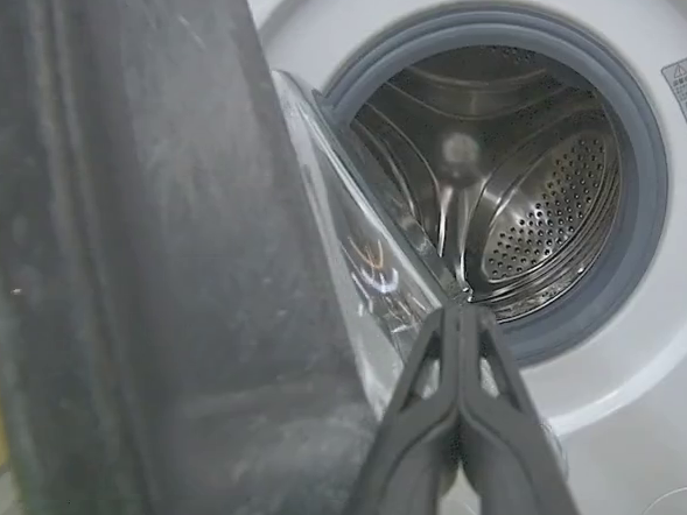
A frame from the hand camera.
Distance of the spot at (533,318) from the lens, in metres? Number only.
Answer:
0.555
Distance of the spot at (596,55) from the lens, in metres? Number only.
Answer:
0.449
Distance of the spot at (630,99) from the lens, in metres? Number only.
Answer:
0.454
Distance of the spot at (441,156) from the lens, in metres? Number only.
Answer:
0.870
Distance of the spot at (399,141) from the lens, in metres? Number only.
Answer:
0.874
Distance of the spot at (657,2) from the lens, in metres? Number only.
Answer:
0.428
